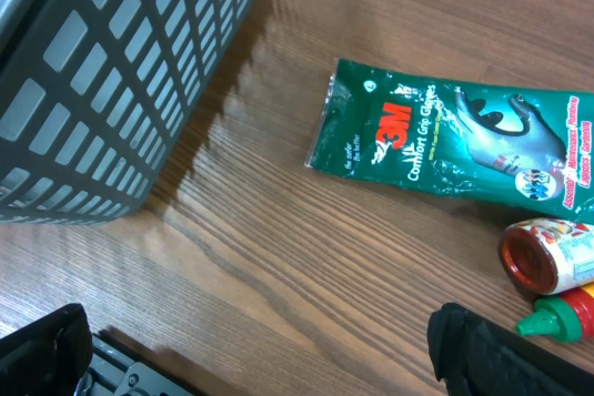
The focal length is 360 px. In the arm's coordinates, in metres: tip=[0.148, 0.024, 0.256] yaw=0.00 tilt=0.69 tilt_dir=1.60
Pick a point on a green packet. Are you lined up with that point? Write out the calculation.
Green packet: pixel (510, 145)
Where the gripper would land if lowered vertically: (268, 293)
Error right in the image ≈ 0.230 m
Error up in the image ≈ 0.140 m
Image right, in the arm's axes = (cos(yaw), sin(yaw)) = (cos(0.00), sin(0.00)) = (1.000, 0.000)
Image up, in the arm's axes = (-sin(yaw), cos(yaw)) = (0.000, 1.000)
Move = error right × image right + error up × image up = 0.230 × (1.000, 0.000) + 0.140 × (0.000, 1.000) = (0.230, 0.140) m
Target = tip + move = (0.148, 0.024) + (0.230, 0.140) = (0.378, 0.164) m
Length of the move = √(0.230² + 0.140²) = 0.269 m
Lined up (within 0.02 m)? 0.269 ≥ 0.02, so no
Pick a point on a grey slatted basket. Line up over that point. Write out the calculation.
Grey slatted basket: pixel (50, 133)
Where the gripper would land if lowered vertically: (268, 293)
Error right in the image ≈ -0.108 m
Error up in the image ≈ 0.082 m
Image right, in the arm's axes = (cos(yaw), sin(yaw)) = (cos(0.00), sin(0.00)) = (1.000, 0.000)
Image up, in the arm's axes = (-sin(yaw), cos(yaw)) = (0.000, 1.000)
Move = error right × image right + error up × image up = -0.108 × (1.000, 0.000) + 0.082 × (0.000, 1.000) = (-0.108, 0.082) m
Target = tip + move = (0.148, 0.024) + (-0.108, 0.082) = (0.040, 0.106) m
Length of the move = √((-0.108)² + 0.082²) = 0.136 m
Lined up to begin with (within 0.02 m)? 0.136 ≥ 0.02, so no
